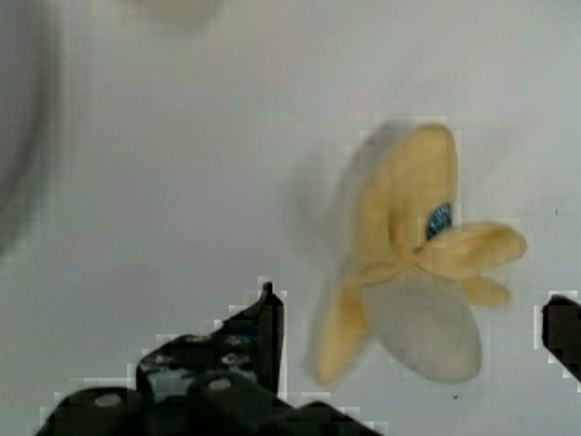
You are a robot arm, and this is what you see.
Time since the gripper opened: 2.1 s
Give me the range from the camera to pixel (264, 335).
13.0 cm.
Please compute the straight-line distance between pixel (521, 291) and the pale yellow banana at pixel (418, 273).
5.3 cm.
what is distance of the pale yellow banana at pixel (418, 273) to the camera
24.9 cm.
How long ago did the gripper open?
The gripper opened 2.1 s ago.
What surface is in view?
A plain, whitish surface
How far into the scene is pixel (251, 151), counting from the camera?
27.4 cm.
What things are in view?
Plush peeled banana, black gripper, blurry shapes at edges
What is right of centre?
It looks like a soft plush banana with its yellow peel open and a pale inside.
